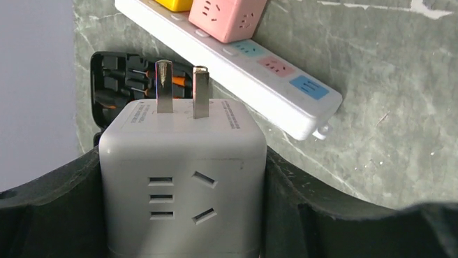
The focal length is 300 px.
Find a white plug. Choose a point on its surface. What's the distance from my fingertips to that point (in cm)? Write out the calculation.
Where the fingertips would meet: at (190, 140), depth ≈ 14.9 cm
White plug: at (183, 145), depth ≈ 9.8 cm
Forward = object depth - fingertip depth = 9.8 - 14.9 = -5.1 cm
Right of the fingertips ≈ 0.0 cm
Down from the fingertips ≈ -0.4 cm
Straight-line distance = √(forward² + right² + down²) = √((-5.1)² + 0.0² + (-0.4)²) = 5.1 cm
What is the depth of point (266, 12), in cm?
35.5
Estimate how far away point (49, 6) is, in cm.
57.1
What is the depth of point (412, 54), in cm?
27.4
